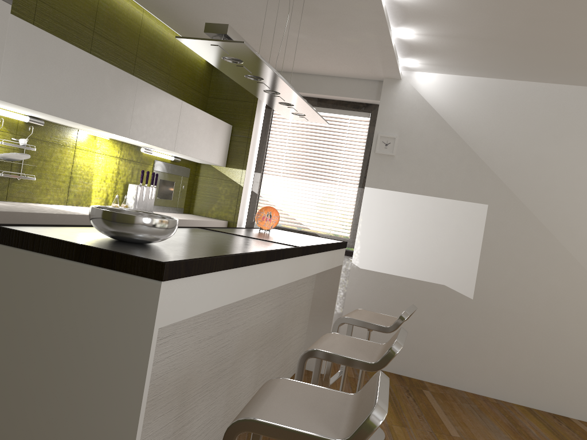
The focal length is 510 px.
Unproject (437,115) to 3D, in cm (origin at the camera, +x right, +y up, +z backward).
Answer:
(130, 94, -458)

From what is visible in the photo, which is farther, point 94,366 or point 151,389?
point 151,389

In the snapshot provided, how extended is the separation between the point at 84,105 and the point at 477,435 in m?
3.40

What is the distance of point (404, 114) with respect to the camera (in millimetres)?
4667

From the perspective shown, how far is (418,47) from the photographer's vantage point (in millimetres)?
4018

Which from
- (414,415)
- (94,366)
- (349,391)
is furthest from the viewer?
(349,391)

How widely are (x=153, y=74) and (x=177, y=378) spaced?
9.89 ft

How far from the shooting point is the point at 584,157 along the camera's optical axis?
425 centimetres

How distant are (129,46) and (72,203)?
1307mm

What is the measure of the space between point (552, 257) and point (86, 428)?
156 inches

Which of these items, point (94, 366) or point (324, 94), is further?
point (324, 94)

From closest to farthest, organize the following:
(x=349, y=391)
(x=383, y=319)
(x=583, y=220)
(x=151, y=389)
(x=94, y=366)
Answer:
(x=94, y=366) < (x=151, y=389) < (x=383, y=319) < (x=349, y=391) < (x=583, y=220)

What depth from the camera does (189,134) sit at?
443 cm

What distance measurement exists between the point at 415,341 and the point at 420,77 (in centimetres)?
240

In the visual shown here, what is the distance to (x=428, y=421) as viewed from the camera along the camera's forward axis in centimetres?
363

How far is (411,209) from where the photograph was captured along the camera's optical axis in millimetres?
4629

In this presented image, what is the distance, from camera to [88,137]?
3.71 m

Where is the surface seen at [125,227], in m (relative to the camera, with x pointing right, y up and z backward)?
(-0.56, -0.02, -1.70)

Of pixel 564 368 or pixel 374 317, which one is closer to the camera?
pixel 374 317

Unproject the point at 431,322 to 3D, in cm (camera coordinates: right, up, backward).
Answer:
(124, -92, -456)

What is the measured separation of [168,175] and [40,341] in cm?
339

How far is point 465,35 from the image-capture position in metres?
3.60

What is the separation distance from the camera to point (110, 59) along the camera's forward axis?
3786mm
